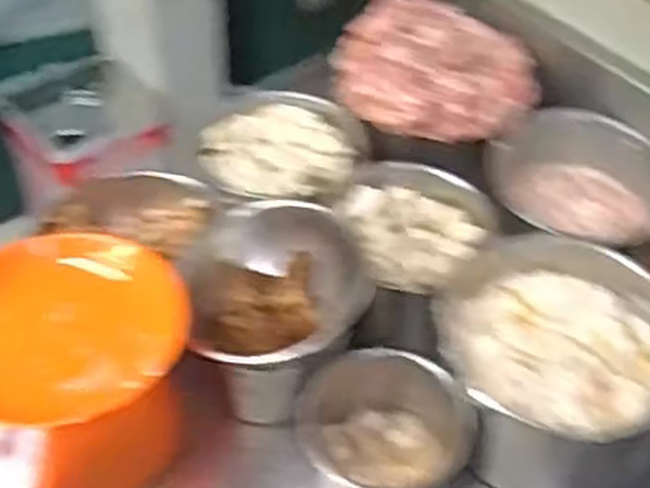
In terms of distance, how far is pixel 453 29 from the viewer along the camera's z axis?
0.886m

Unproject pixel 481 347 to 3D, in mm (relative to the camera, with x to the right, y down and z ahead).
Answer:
(127, 82, 725)

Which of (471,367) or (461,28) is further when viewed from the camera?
(461,28)

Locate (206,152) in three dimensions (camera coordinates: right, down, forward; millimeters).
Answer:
(-107, -87, 854)

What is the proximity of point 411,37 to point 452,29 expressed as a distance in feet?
0.144

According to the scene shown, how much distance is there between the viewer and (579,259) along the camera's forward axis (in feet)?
2.581

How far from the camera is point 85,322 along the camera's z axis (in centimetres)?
64.9

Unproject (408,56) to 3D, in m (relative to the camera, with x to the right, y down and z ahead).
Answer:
(0.082, -0.183, 0.866)

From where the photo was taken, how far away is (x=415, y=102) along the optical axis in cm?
81.2

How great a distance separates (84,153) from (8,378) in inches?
44.98

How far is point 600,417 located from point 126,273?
0.370m

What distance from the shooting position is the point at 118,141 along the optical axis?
1.690 metres

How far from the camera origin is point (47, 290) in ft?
2.125

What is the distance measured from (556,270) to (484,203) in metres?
0.093

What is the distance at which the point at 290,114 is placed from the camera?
88.9 cm

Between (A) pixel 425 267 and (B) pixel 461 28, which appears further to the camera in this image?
(B) pixel 461 28

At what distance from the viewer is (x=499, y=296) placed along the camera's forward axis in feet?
2.495

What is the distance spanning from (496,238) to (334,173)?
166 millimetres

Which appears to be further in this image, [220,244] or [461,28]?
[461,28]

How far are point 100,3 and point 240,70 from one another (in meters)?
0.296

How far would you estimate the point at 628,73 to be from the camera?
36.60 inches
